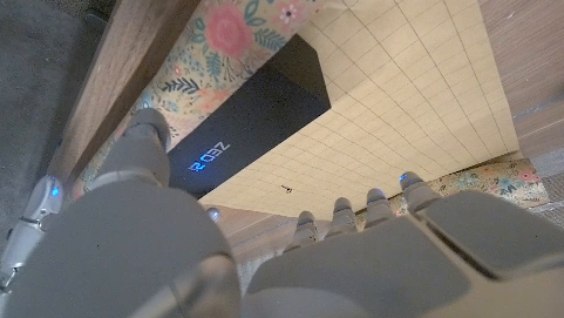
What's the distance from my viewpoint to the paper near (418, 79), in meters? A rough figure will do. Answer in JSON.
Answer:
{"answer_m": 0.27}
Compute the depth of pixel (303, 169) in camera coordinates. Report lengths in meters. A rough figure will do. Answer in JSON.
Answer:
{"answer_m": 0.42}
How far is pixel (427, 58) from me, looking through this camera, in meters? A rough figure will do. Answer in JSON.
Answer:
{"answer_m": 0.25}
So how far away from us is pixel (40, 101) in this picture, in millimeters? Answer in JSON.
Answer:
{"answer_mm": 908}
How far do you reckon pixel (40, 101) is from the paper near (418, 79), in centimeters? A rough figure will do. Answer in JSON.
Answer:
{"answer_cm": 117}
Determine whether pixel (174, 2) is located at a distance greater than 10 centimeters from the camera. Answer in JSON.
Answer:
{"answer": true}
